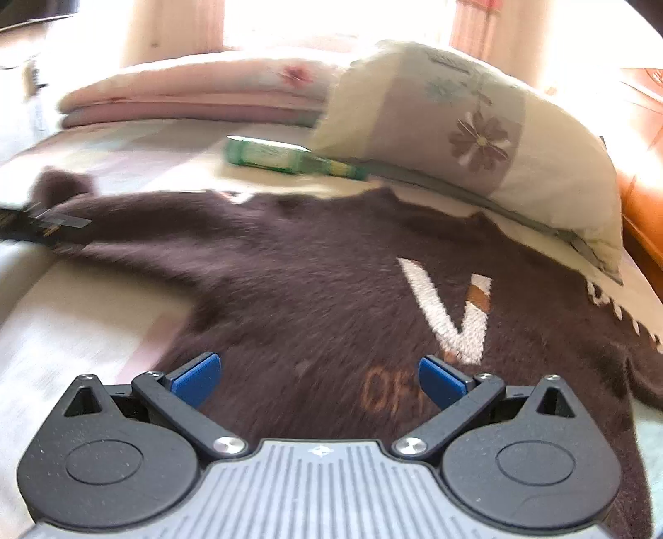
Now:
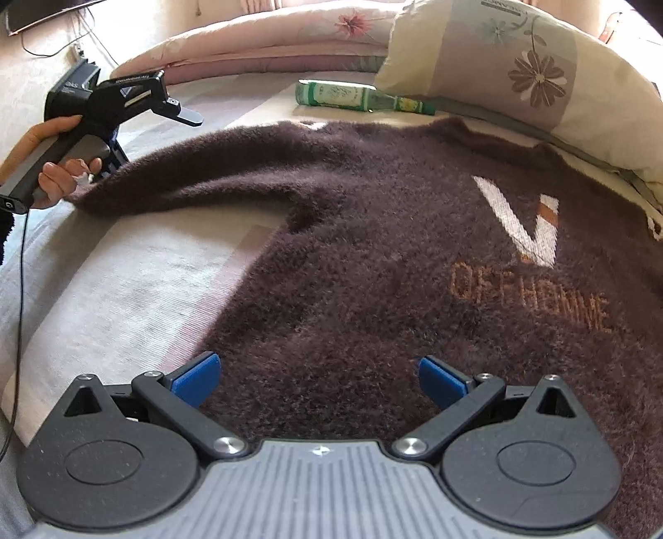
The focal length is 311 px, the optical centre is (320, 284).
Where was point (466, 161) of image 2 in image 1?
[393, 239]
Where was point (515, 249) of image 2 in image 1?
[438, 348]
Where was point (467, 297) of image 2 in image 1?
[381, 408]
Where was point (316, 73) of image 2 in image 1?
[252, 125]
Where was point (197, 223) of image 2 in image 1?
[106, 303]
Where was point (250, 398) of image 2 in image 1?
hidden
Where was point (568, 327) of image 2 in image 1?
hidden
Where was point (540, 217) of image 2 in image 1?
[469, 303]
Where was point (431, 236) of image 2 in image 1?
[346, 338]
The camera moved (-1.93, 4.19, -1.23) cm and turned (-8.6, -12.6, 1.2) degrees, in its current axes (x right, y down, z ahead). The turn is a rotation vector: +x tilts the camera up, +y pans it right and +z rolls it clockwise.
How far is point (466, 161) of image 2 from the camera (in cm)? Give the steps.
Match in image 1: (393, 239)
Lens distortion: too large to triangulate
Estimated depth: about 30.3 cm
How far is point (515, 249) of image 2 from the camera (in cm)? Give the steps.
Match in image 1: (438, 348)
Lens distortion: too large to triangulate
Estimated depth: about 21.3 cm
